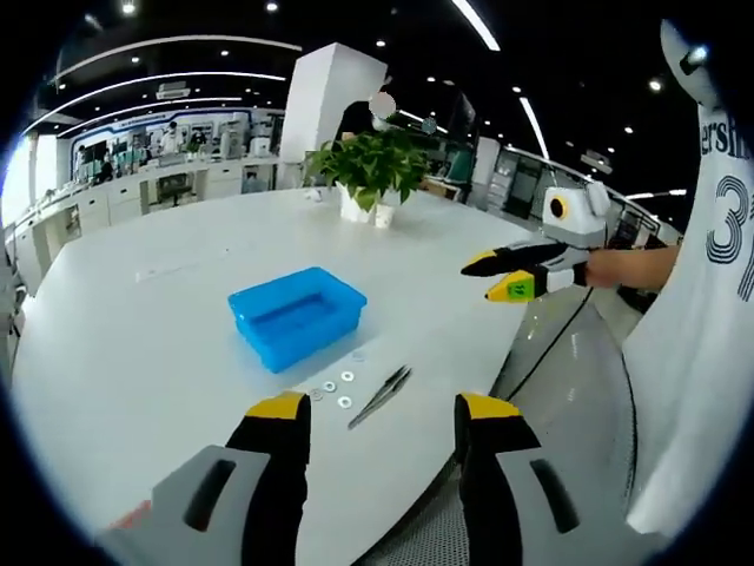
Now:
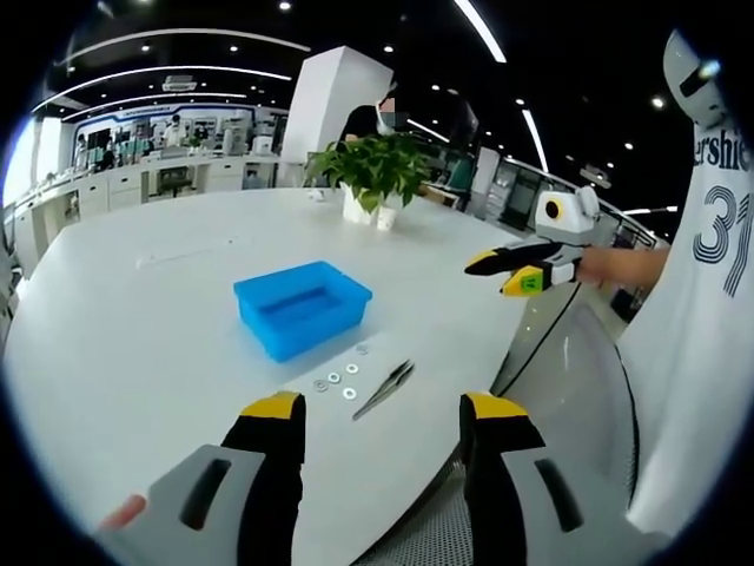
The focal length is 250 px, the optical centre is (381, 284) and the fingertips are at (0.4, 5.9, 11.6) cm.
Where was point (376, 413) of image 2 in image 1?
[371, 421]
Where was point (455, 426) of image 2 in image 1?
[451, 429]
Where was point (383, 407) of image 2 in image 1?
[379, 414]
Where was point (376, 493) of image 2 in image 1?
[375, 499]
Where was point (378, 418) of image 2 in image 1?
[374, 425]
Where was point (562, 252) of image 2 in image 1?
[564, 256]
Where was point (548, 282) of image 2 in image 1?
[542, 288]
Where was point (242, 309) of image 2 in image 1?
[237, 320]
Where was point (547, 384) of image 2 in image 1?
[557, 381]
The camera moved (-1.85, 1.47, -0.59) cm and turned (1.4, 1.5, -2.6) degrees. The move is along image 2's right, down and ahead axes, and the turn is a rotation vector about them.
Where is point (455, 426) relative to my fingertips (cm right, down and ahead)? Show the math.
Match in image 1: (451, 429)
Lens distortion: too large to triangulate
Depth ≈ 24.7 cm
Right of the camera ≈ 8.6 cm
Down from the camera ≈ 16.4 cm
From the fingertips = (right, down, depth) - fingertips = (8.6, 16.4, 24.7) - (0.4, 5.9, 11.6) = (8.2, 10.5, 13.1) cm
Between the fingers? no
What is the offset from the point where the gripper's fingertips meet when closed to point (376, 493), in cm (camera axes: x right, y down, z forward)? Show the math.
Match in image 1: (375, 499)
Lens distortion: too large to triangulate
Depth ≈ 16.4 cm
Right of the camera ≈ -0.4 cm
Down from the camera ≈ 18.5 cm
From the fingertips = (right, down, depth) - fingertips = (-0.4, 18.5, 16.4) - (0.4, 5.9, 11.6) = (-0.8, 12.6, 4.8) cm
Between the fingers? no
